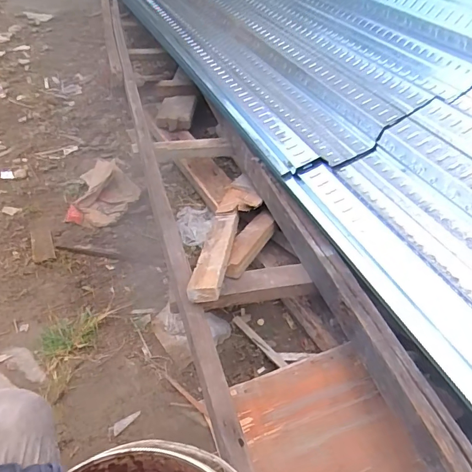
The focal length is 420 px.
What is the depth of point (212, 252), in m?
0.920
